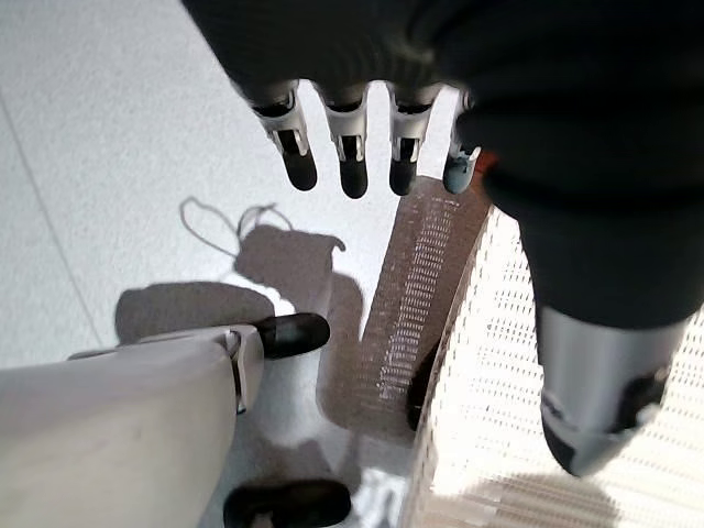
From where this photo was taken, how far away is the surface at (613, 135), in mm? It's 48 mm away.
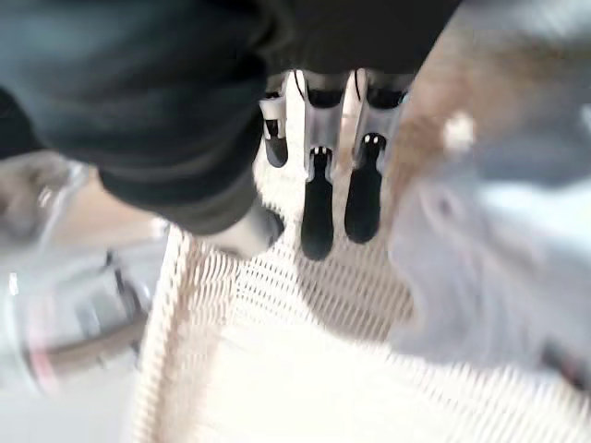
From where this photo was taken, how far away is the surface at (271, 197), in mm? It's 250 mm away.
